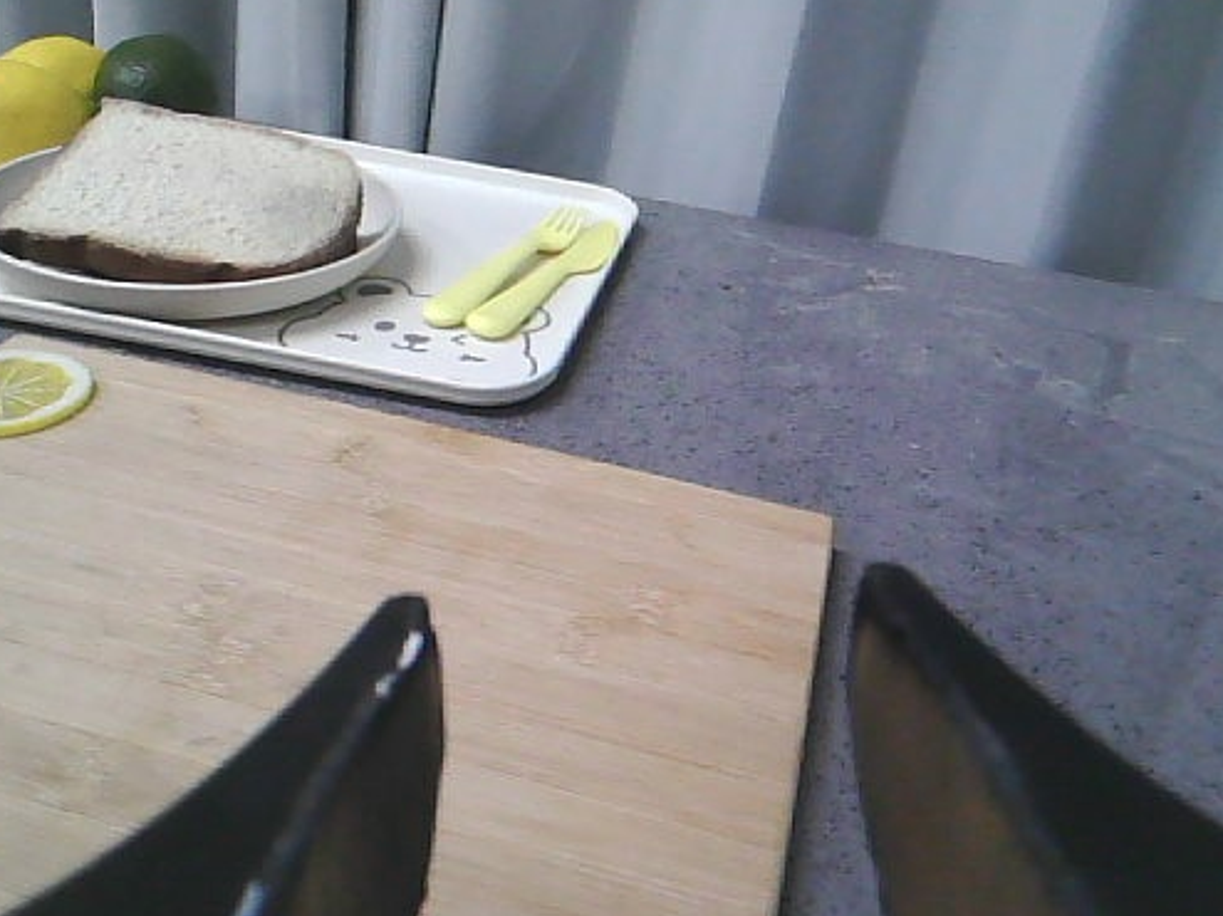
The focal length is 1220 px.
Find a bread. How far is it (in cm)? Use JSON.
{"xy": [157, 194], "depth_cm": 54.2}
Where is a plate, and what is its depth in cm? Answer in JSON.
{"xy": [238, 298], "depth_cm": 52.0}
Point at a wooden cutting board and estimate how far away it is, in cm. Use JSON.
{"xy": [90, 600], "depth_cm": 35.3}
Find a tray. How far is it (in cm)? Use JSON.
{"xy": [367, 335], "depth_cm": 54.3}
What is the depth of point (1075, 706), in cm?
38.4
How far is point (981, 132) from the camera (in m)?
0.74
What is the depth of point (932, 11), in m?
0.73
